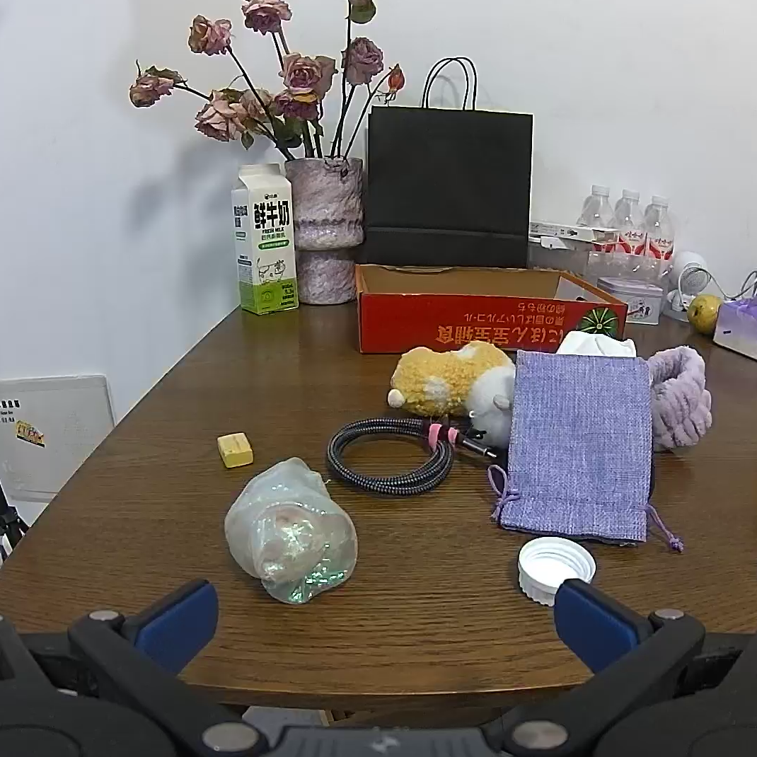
(1) Kindly provide the distance between the iridescent plastic bag at (289, 535) and the milk carton at (261, 200). Give it in cm.
Solution: 63.7
(2) how wide the iridescent plastic bag at (289, 535) is? Give it in cm.
Solution: 5.4
(3) how far is the yellow-green fruit at (705, 308) from the red cardboard box at (407, 308) in real life
Give it in cm.
Solution: 54.7
